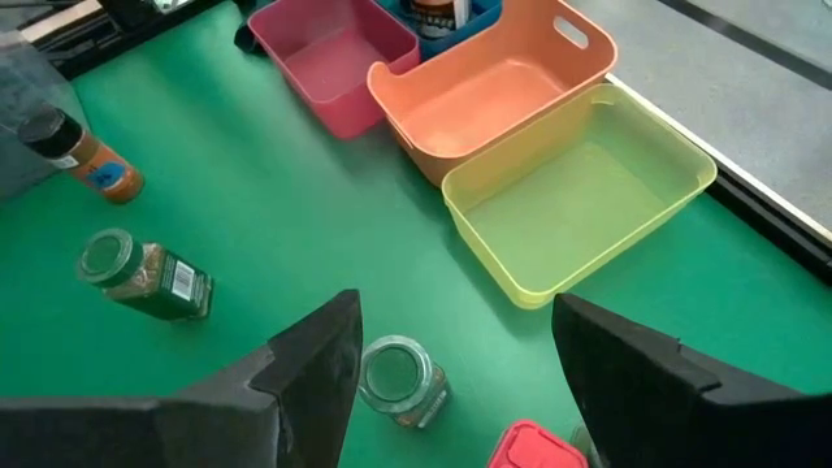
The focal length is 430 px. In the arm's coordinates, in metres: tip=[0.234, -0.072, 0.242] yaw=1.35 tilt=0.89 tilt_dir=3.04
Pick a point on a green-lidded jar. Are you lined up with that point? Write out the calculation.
Green-lidded jar: at (146, 278)
Spot straight below the gripper: (482, 422)
Error right in the image ~ -0.247 m
Error up in the image ~ 0.094 m
Image right, in the arm's axes = (cos(yaw), sin(yaw)) = (cos(1.35), sin(1.35)) = (0.219, 0.976)
Image up, in the arm's axes = (-sin(yaw), cos(yaw)) = (-0.976, 0.219)
Move = error right * image right + error up * image up = -0.247 * (0.219, 0.976) + 0.094 * (-0.976, 0.219) = (-0.146, -0.220) m
Goal = tip + move = (0.234, -0.072) + (-0.146, -0.220) = (0.088, -0.292) m
Length of the move = sqrt((-0.146)**2 + (-0.220)**2) = 0.264 m
Lined up (within 0.02 m)? 0.264 >= 0.02, so no
